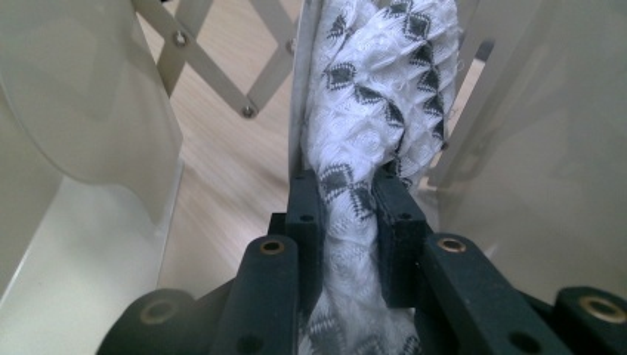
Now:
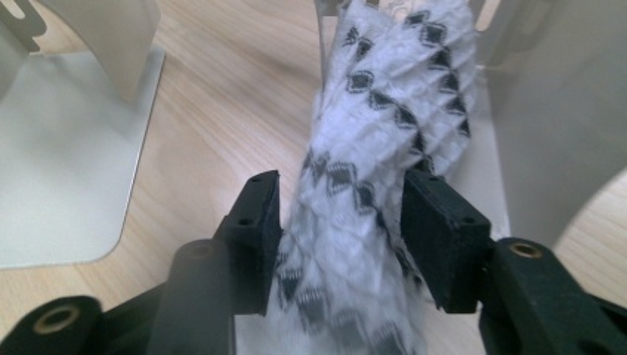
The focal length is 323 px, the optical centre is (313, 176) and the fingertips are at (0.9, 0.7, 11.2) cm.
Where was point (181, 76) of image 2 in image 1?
[195, 185]
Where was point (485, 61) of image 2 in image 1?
[438, 183]
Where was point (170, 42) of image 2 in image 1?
[187, 151]
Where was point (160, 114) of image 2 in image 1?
[179, 221]
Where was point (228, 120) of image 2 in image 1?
[233, 228]
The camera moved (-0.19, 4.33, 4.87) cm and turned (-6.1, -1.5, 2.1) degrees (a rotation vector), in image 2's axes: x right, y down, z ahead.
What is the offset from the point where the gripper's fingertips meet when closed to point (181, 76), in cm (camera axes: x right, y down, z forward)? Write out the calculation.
Same point in image 1: (195, 185)
Lens distortion: small
With the camera's turn undone = (195, 185) rotated by (6.1, 1.5, -2.1) degrees = (204, 155)
Disparity in y = 155 - 76 = 79 px
Pixels from centre = 155 - 176 = -21 px
Depth = (focal length * move down - pixels from centre * move ahead) / disparity = (323 * 4.33 - (-21) * 4.87) / 79 = (1398.59 - (-102.27)) / 79 = 1500.86 / 79 = 19.0 cm
Right of the camera = (x - centre x) * depth / focal length = (181 - 313) * 19.0 / 323 = -7.8 cm
Down from the camera = (y - centre y) * depth / focal length = (76 - 176) * 19.0 / 323 = -5.9 cm
From the fingertips = (right, down, depth) - fingertips = (-7.8, -5.9, 19.0) - (0.9, 0.7, 11.2) = (-8.7, -6.6, 7.8) cm
Between the fingers? no
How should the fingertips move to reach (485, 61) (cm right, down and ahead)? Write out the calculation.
Same point in image 1: (438, 183)
Lens distortion: small
With the camera's turn undone = (438, 183) rotated by (6.1, 1.5, -2.1) degrees = (448, 144)
Disparity in y = 144 - 61 = 83 px
Pixels from centre = 144 - 176 = -32 px
Depth = (focal length * move down - pixels from centre * move ahead) / disparity = (323 * 4.33 - (-32) * 4.87) / 83 = (1398.59 - (-155.84)) / 83 = 1554.43 / 83 = 18.7 cm
Right of the camera: about 10.1 cm
Down from the camera: about -6.8 cm
From the fingertips = (right, down, depth) - fingertips = (10.1, -6.8, 18.7) - (0.9, 0.7, 11.2) = (9.2, -7.5, 7.5) cm
Between the fingers? no
